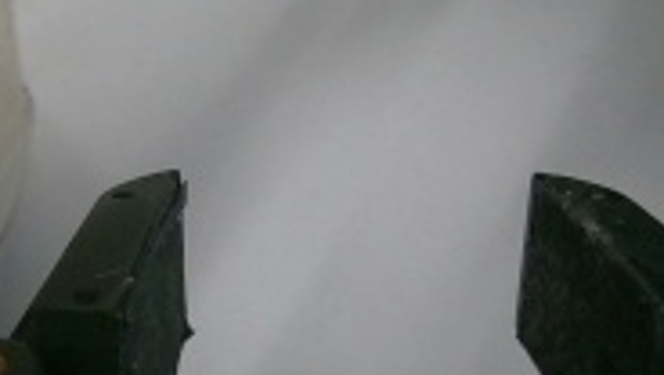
Operator: How far is point (142, 232) from where the picture was taken?
Robot: 9.0 centimeters.
Operator: Is point (597, 254) nearer than 5.5 centimeters to the camera or not? True or false?
Robot: False
Operator: Who's closer to the camera, point (575, 286) or point (409, 265)?
Robot: point (575, 286)
Operator: Less than 13 centimeters from the camera: is that where point (550, 311) is? True or false?
Robot: True
Operator: What's the z-distance of point (247, 228) from the camera?
Robot: Roughly 20.0 centimeters.
Operator: how far point (467, 156) from point (550, 311)
Robot: I get 12.9 centimeters.
Operator: Compute the depth of point (467, 156) in camera coordinates.
Robot: That's 22.4 centimeters.
